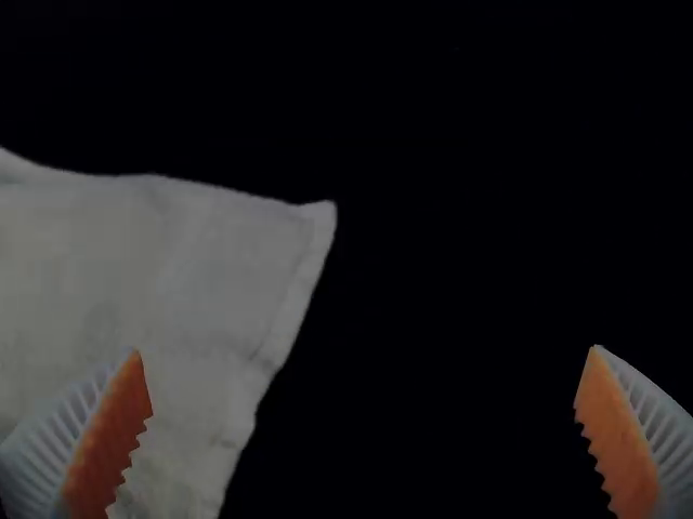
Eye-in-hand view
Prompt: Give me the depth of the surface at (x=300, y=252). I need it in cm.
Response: The camera is 29.4 cm from the surface at (x=300, y=252).

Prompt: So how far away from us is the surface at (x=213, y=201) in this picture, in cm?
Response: Looks like 31.6 cm.

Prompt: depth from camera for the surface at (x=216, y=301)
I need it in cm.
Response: Maybe 28.5 cm.

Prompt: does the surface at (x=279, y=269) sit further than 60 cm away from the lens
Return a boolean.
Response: False

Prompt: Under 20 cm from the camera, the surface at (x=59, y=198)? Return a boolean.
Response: False

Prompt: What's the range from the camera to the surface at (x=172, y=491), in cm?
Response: Looks like 24.0 cm.

